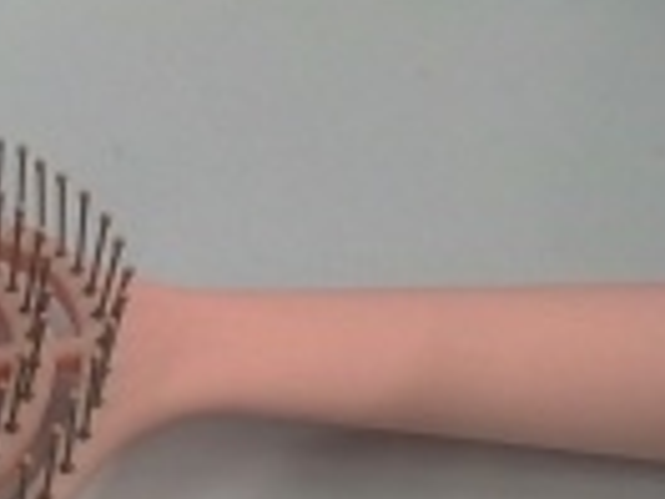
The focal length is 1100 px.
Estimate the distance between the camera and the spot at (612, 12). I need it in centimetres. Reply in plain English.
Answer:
Maybe 28.1 centimetres.
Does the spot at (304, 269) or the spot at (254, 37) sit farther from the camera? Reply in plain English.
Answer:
The farther one is the spot at (254, 37).
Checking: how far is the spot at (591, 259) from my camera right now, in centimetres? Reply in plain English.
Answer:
22.5 centimetres, roughly.
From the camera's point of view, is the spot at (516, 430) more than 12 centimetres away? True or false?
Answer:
True.
